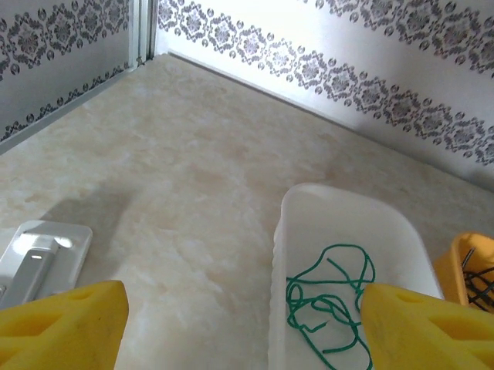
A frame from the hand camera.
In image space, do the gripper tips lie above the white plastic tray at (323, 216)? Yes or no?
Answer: no
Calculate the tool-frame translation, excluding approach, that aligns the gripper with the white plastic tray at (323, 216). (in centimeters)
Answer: 9.4 centimeters right, 11.7 centimeters down
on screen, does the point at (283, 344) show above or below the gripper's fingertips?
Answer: below
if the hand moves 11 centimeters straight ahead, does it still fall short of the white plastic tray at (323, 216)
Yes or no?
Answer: yes
